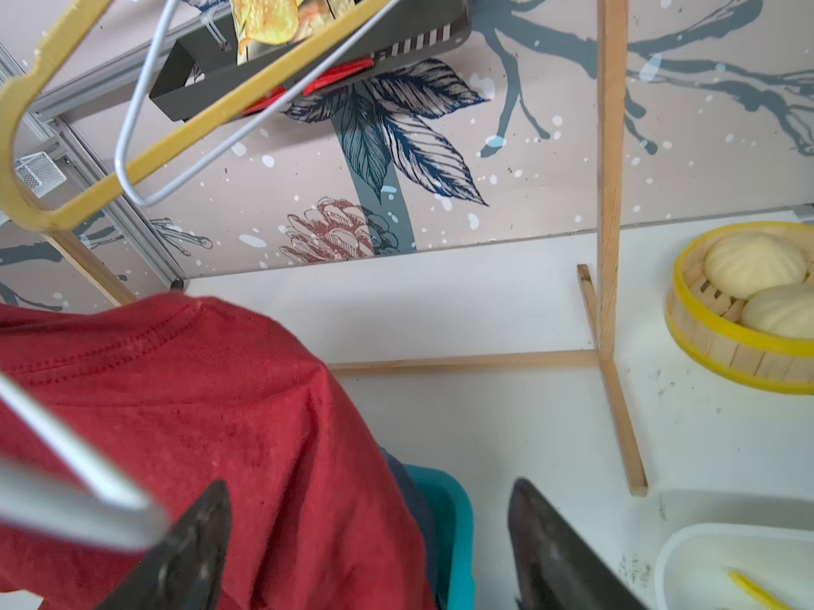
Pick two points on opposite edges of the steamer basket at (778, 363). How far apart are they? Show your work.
Physical span ≈ 17.1 cm
Opposite edges: (776, 391), (804, 224)
Apparent span = √((804 − 776)² + (391 − 224)²) = 169 px
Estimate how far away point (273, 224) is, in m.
0.82
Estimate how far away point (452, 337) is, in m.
0.54
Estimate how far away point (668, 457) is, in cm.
35.9
